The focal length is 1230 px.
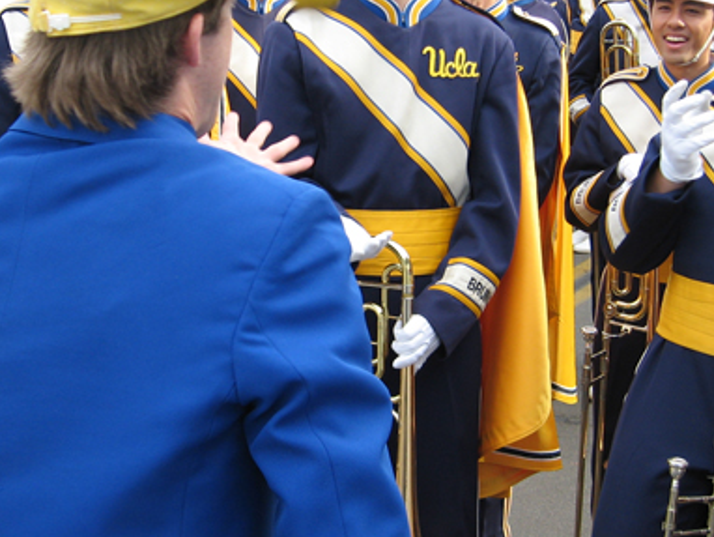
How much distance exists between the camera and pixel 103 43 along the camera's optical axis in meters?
1.54

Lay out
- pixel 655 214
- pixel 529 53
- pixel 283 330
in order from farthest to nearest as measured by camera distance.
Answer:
pixel 529 53
pixel 655 214
pixel 283 330

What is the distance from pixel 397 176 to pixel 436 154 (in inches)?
4.9

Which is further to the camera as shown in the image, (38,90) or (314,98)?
(314,98)

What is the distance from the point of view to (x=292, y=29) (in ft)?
11.1

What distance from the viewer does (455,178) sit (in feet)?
11.2

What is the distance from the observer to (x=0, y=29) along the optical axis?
3.73 meters

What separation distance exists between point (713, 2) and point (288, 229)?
3362 mm

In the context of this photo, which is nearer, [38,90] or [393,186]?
[38,90]

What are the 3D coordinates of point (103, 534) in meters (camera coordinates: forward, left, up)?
(1.48, 0.31, -0.32)

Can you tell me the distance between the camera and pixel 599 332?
4449 mm

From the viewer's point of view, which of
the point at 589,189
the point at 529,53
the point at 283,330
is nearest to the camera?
the point at 283,330

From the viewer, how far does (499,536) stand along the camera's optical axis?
4640mm

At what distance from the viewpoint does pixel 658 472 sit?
3.14 m

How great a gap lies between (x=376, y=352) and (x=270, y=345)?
1810 mm

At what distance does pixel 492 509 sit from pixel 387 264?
1578mm

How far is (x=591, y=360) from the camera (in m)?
4.37

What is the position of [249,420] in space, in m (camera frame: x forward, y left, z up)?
(1.50, 0.13, -0.19)

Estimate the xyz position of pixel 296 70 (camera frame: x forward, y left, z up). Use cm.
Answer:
(336, 17, 54)

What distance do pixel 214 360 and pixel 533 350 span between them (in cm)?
235

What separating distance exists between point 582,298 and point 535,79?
400 cm

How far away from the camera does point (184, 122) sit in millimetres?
1607

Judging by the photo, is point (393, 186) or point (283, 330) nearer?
point (283, 330)
